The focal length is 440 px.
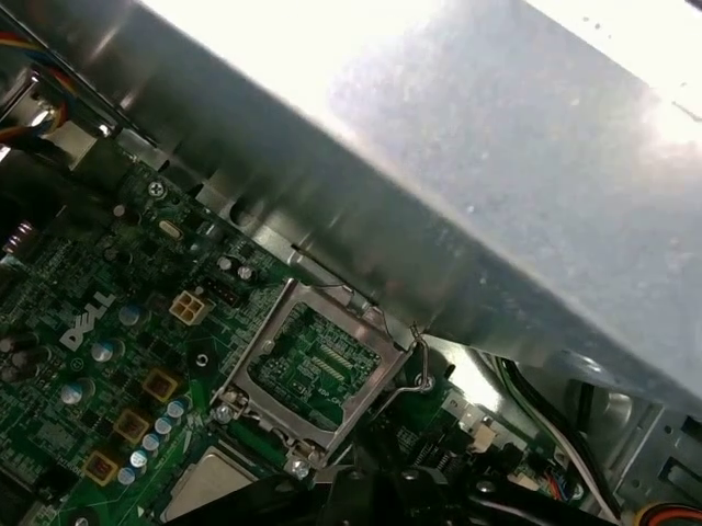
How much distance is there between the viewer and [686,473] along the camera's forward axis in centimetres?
18.0

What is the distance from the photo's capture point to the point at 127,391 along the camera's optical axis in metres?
0.17

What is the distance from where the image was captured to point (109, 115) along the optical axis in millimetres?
170

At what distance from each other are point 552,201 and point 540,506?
83 mm

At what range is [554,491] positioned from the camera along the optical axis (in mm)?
160

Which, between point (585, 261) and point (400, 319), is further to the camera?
point (400, 319)

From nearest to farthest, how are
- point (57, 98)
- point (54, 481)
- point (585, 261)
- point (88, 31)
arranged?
point (585, 261)
point (88, 31)
point (57, 98)
point (54, 481)

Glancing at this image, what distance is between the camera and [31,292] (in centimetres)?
17.1

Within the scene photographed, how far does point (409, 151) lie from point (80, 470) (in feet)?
0.63

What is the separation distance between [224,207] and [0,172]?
0.245 feet

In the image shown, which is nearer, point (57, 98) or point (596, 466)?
point (57, 98)

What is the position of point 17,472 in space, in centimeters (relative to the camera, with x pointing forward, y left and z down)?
(16.5, 12.8, 7.8)

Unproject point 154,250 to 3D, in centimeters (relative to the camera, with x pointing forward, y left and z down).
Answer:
(17.5, 8.0, -0.7)

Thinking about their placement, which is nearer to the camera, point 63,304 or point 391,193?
point 391,193

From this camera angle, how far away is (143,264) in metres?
0.17

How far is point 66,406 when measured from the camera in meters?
0.17

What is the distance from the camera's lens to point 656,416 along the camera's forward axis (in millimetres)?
183

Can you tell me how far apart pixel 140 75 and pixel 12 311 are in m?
0.15

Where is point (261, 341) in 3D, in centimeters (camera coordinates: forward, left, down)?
(17.0, 3.5, 2.9)

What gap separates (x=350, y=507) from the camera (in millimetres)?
87

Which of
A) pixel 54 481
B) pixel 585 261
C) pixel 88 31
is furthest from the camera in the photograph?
pixel 54 481

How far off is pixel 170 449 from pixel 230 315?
0.187 ft

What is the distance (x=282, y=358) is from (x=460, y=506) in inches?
3.79
